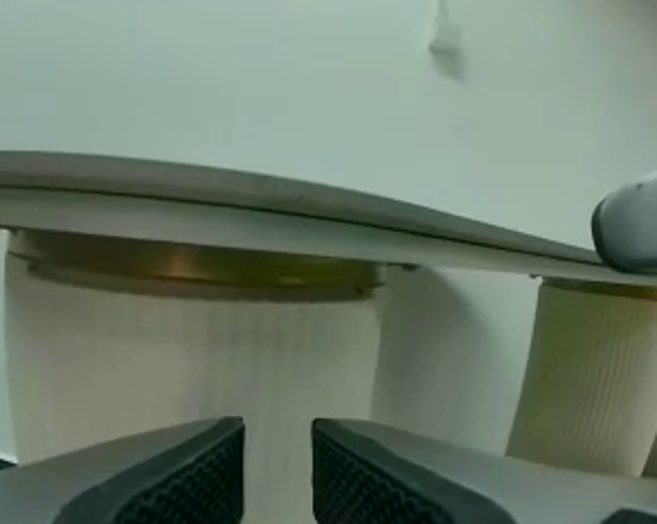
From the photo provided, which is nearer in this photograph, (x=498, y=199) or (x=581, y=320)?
(x=581, y=320)

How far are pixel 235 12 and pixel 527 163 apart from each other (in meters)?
0.88

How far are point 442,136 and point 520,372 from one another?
684 mm

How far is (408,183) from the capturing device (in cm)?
80.8

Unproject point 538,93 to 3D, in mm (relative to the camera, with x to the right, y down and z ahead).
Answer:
(661, -509, 921)

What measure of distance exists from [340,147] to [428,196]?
24.8 centimetres

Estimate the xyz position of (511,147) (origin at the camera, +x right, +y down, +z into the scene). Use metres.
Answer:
(0.522, -0.317, 0.892)

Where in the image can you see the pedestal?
[194, 360]

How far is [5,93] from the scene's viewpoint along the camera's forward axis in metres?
0.55

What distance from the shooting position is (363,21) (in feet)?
2.51

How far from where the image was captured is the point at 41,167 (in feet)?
0.28

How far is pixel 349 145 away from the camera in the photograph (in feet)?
2.51

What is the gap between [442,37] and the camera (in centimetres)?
78.8

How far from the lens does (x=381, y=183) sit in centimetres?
79.0

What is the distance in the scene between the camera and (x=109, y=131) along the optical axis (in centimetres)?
62.5

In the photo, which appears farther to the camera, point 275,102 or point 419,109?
point 419,109

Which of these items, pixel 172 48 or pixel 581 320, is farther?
pixel 172 48

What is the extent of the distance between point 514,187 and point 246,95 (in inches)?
29.34
